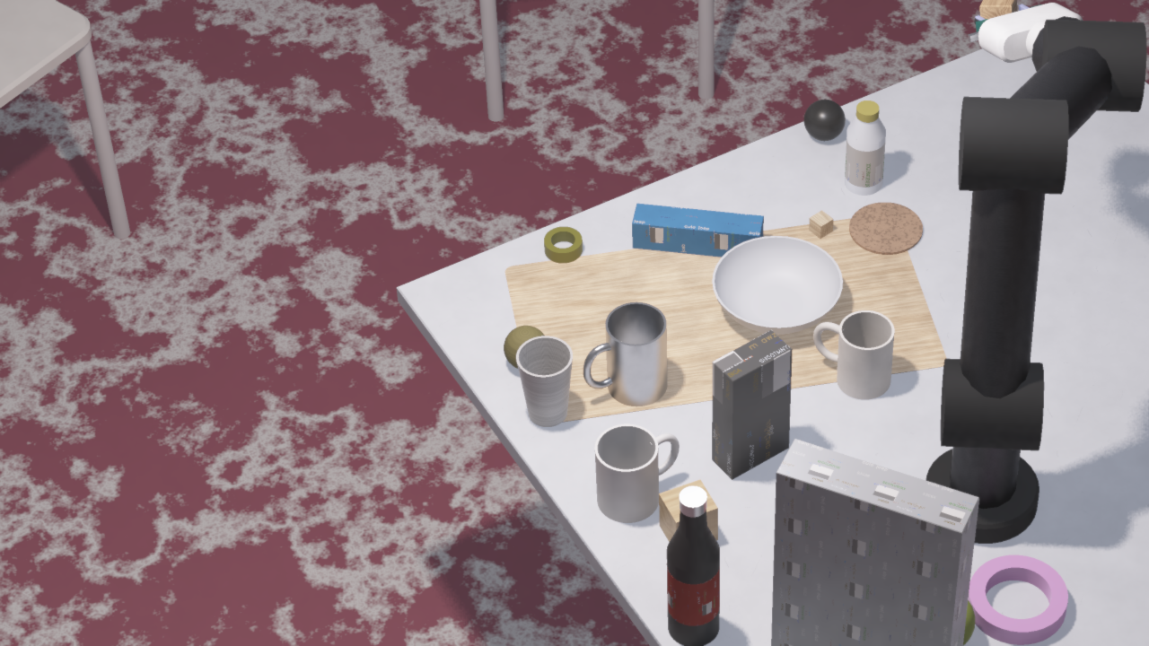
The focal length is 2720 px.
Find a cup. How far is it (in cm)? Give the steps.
Pixel: (546, 379)
Edge pixels: (544, 336), (544, 426)
Size in the image = 426 - 336 = 90 px
Actual size ≈ 11.3 cm
Depth = focal length · actual size / size in the image = 2720 · 11.3 / 90 = 341.5 cm
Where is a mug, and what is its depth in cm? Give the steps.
Pixel: (633, 354)
Edge pixels: (625, 303), (625, 404)
Size in the image = 404 - 303 = 101 px
Actual size ≈ 12.6 cm
Depth = focal length · actual size / size in the image = 2720 · 12.6 / 101 = 339.3 cm
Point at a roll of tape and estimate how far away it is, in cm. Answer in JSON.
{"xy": [1028, 574], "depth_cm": 317.1}
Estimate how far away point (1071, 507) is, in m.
3.259
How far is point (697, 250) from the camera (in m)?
3.574
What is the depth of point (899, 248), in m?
3.571
